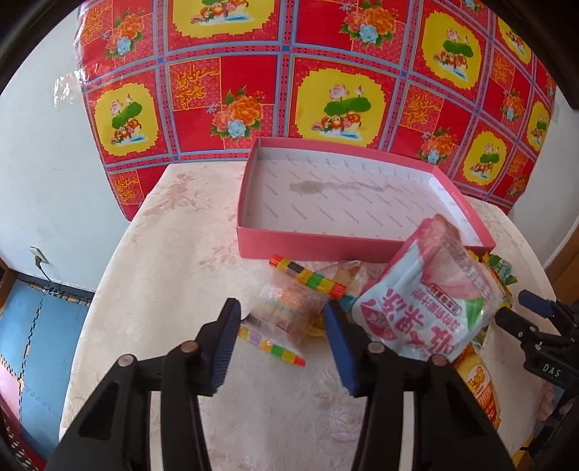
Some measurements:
does the spot at column 420, row 108 exceed 40 cm in distance from the camera
Return a boolean. -> False
Of the two, the spot at column 416, row 241 and the spot at column 157, row 249, which is closest to the camera? -> The spot at column 416, row 241.
From the spot at column 374, row 124, how far is the spot at column 420, row 108? A rough figure will do. -> Approximately 8 cm.
How far away does the spot at column 374, row 124 sit from the point where this was shot? A rough figure will do. -> Approximately 24 cm.
